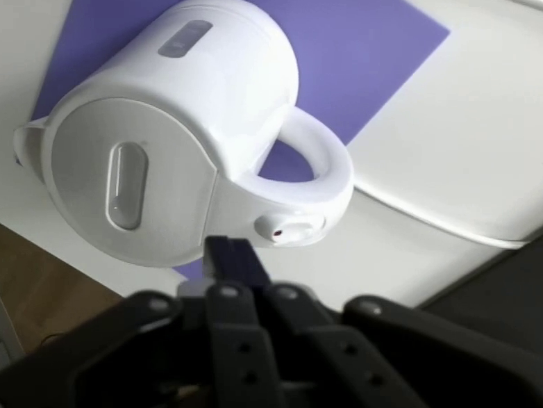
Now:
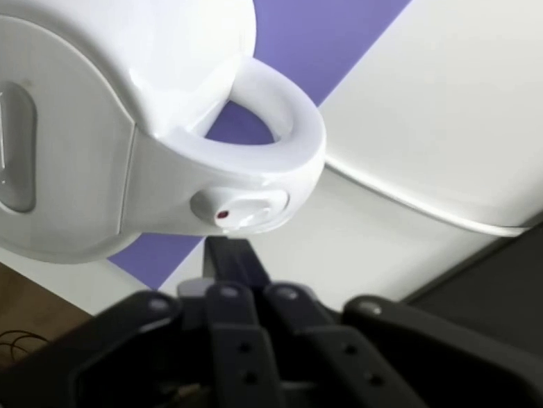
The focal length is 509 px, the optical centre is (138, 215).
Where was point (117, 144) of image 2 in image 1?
[203, 183]
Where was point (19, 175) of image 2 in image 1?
[128, 204]
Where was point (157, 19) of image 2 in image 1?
[229, 93]
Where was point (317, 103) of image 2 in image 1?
[346, 143]
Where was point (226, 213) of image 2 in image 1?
[279, 231]
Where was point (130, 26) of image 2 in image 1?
[213, 102]
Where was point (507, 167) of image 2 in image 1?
[509, 192]
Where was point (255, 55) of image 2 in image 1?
[297, 104]
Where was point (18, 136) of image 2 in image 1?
[131, 177]
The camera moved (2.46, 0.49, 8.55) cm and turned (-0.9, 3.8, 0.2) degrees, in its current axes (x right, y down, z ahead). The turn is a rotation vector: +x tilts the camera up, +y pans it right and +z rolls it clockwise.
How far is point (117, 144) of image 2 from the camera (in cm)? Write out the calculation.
In image 1: (203, 183)
Lens distortion: small
Without the rotation = (203, 183) rotated by (0.9, -3.8, -0.2) degrees = (169, 175)
Parallax in x = 169 − 117 = 52 px
Pixels from centre = 169 − 138 = 31 px
Depth = (focal length × move right − pixels from centre × move ahead) ÷ parallax = (509 × 2.46 − 31 × 8.55) ÷ 52 = (1252.14 − 265.05) ÷ 52 = 987.09 ÷ 52 = 19.0 cm
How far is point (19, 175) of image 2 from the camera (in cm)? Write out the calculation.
In image 1: (128, 204)
Lens distortion: small
Without the rotation = (128, 204) rotated by (0.9, -3.8, -0.2) degrees = (94, 196)
Parallax in x = 94 − 19 = 75 px
Pixels from centre = 94 − 138 = -44 px
Depth = (focal length × move right − pixels from centre × move ahead) ÷ parallax = (509 × 2.46 − (-44) × 8.55) ÷ 75 = (1252.14 − (-376.2)) ÷ 75 = 1628.34 ÷ 75 = 21.7 cm
